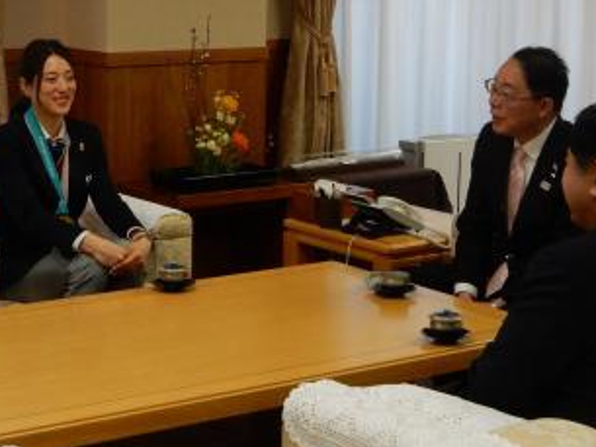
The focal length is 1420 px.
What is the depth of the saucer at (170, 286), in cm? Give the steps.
Edges: (152, 283), (193, 284)
Physical span ≈ 11.8 cm
Span in the image = √((193 − 152)² + (284 − 283)²) = 41 px
Depth = focal length × physical span ÷ span in the image = 1420 × 11.8 ÷ 41 = 408.7 cm
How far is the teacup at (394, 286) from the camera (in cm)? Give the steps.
Edges: (368, 285), (414, 284)
Physical span ≈ 12.9 cm
Span in the image = √((414 − 368)² + (285 − 284)²) = 46 px
Depth = focal length × physical span ÷ span in the image = 1420 × 12.9 ÷ 46 = 398.2 cm
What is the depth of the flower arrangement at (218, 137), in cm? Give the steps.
Edges: (221, 90), (221, 173)
Physical span ≈ 35.7 cm
Span in the image = 173 − 90 = 83 px
Depth = focal length × physical span ÷ span in the image = 1420 × 35.7 ÷ 83 = 610.8 cm
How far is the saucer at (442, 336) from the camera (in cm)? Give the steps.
Edges: (422, 333), (468, 333)
Physical span ≈ 11.5 cm
Span in the image = 468 − 422 = 46 px
Depth = focal length × physical span ÷ span in the image = 1420 × 11.5 ÷ 46 = 355.0 cm
